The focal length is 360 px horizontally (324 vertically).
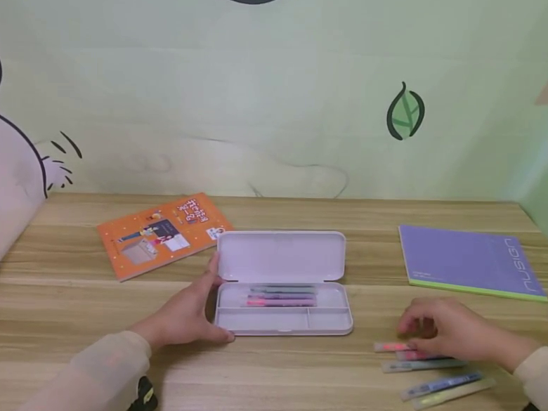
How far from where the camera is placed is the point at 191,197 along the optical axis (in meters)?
0.764

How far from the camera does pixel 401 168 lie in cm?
72.6

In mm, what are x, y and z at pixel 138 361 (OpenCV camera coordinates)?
(-151, 191, 403)

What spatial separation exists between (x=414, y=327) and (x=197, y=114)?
50.6 cm

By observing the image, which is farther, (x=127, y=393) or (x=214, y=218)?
(x=214, y=218)

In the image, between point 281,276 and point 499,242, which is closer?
point 281,276

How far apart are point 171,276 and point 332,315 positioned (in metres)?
0.273

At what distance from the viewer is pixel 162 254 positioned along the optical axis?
63.7cm

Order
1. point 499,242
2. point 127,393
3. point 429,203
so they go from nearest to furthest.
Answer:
point 127,393 < point 499,242 < point 429,203

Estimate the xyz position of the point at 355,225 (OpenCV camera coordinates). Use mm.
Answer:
(160, 42, 732)

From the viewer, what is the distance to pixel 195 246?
0.651 meters

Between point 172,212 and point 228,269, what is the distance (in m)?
0.212

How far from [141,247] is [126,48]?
37.0 cm

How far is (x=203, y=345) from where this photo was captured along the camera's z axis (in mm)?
517

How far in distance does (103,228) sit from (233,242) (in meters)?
0.278

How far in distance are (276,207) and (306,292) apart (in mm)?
237

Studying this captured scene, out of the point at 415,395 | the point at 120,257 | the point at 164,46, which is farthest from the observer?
the point at 120,257

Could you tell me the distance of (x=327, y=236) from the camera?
59.0 cm

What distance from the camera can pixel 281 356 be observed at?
517 mm

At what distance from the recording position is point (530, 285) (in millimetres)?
630

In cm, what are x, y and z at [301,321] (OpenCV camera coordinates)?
(4.1, 19.3, 55.7)

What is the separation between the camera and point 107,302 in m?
0.573

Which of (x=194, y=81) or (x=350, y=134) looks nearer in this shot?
(x=194, y=81)
